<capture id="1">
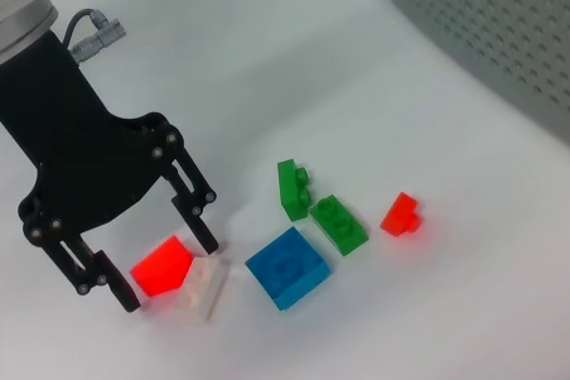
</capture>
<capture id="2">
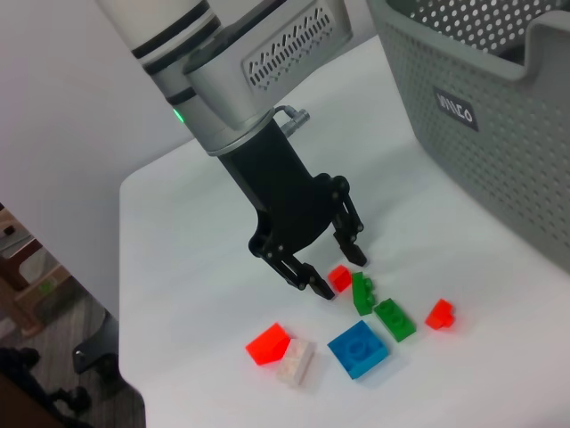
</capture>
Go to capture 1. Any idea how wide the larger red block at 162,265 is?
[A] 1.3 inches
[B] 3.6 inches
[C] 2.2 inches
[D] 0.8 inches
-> [A]
